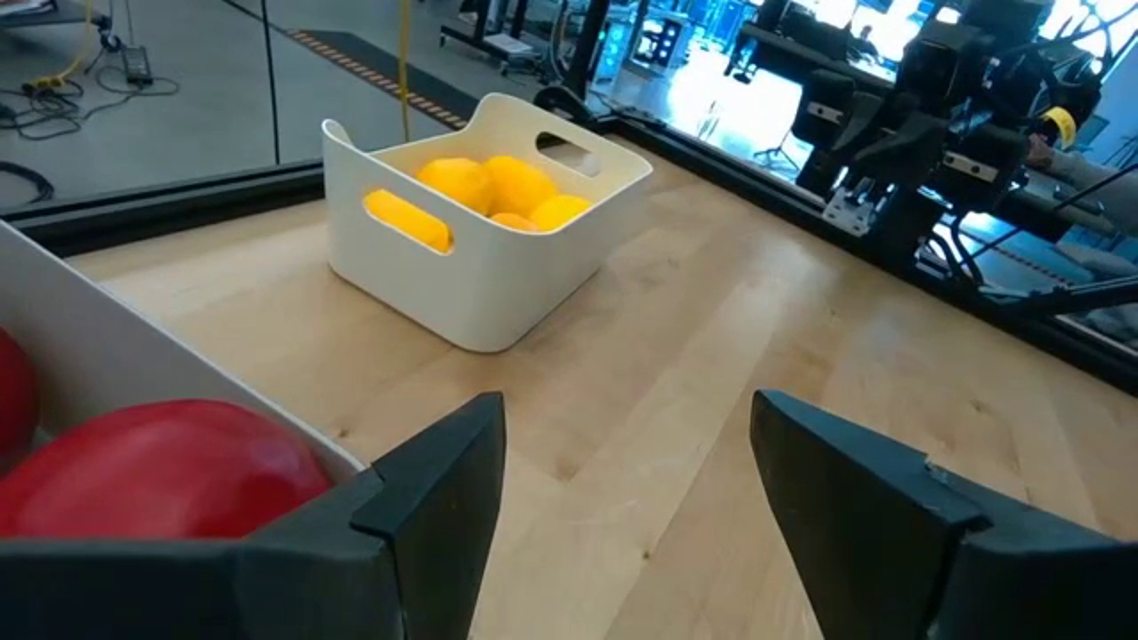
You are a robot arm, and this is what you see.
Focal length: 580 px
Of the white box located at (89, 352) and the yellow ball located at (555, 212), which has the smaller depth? The white box.
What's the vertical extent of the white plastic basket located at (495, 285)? 3.2 inches.
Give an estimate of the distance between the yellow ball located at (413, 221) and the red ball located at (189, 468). 8.7 inches.
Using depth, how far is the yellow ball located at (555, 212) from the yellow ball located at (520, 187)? 1.8 inches.
